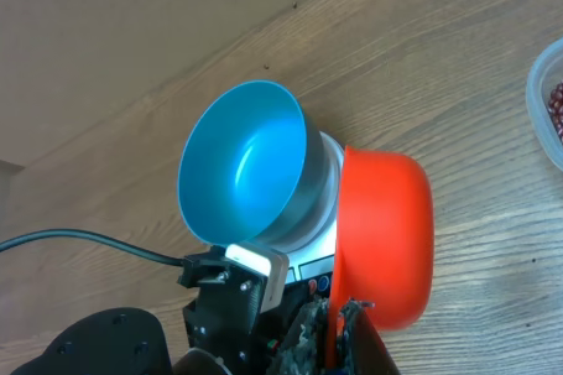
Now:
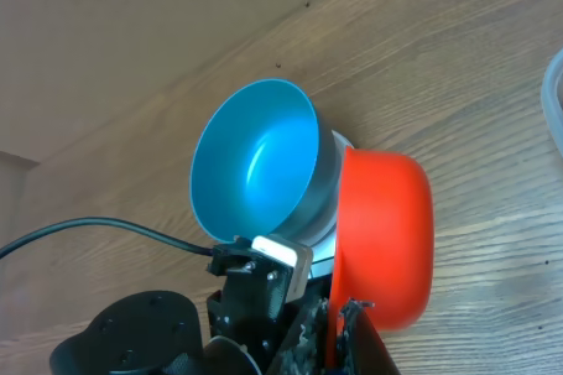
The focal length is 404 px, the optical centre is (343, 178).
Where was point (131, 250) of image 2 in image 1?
[119, 255]
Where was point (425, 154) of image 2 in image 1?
[413, 154]
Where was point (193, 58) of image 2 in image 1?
[180, 60]
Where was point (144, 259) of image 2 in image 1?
[132, 263]
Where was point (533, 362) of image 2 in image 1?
[522, 359]
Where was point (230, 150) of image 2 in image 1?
[218, 152]
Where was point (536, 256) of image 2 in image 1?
[523, 254]
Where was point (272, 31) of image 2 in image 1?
[260, 33]
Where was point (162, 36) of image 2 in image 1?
[149, 38]
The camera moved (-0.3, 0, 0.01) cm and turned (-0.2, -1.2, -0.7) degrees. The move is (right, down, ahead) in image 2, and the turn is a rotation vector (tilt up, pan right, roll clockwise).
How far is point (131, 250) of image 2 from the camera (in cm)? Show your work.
Same point in image 1: (119, 255)
Lens distortion: small
Corrected for the turn = (119, 255) rotated by (0.2, 1.2, 0.7) degrees = (129, 250)
Disparity in x = 129 - 131 = -2 px, too small to triangulate
Estimated depth ≈ 62.0 cm
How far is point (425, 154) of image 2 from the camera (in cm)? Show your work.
Same point in image 1: (413, 154)
Lens distortion: small
Corrected for the turn = (413, 154) rotated by (0.2, 1.2, 0.7) degrees = (422, 153)
Disparity in x = 422 - 425 = -3 px, too small to triangulate
Estimated depth ≈ 40.9 cm
